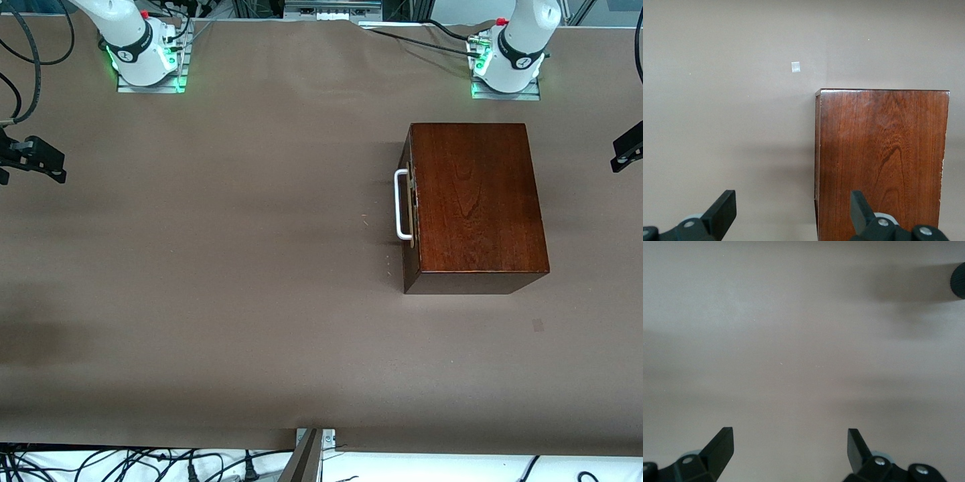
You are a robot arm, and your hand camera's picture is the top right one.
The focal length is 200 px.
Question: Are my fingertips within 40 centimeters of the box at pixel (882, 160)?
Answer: Yes

